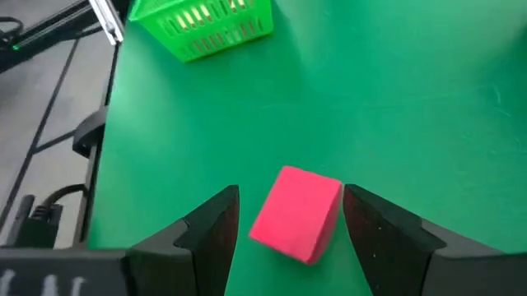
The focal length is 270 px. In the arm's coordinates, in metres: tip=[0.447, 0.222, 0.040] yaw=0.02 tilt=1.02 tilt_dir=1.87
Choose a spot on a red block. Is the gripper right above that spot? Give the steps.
Red block: pixel (296, 215)
Where the gripper would land: (299, 206)
Gap right in the image: about -0.002 m
Gap up in the image: about -0.005 m
Image right, in the arm's axes = (cos(yaw), sin(yaw)) = (cos(0.02), sin(0.02)) = (1.000, 0.020)
Image up, in the arm's axes = (-sin(yaw), cos(yaw)) = (-0.020, 1.000)
Move = gap right * image right + gap up * image up = -0.002 * (1.000, 0.020) + (-0.005) * (-0.020, 1.000) = (-0.002, -0.005) m
New position = tip + move = (0.447, 0.222) + (-0.002, -0.005) = (0.445, 0.217) m
Distance to move = sqrt((-0.002)^2 + (-0.005)^2) = 0.005 m
Lined up (within 0.02 m)? 0.005 < 0.02, so yes
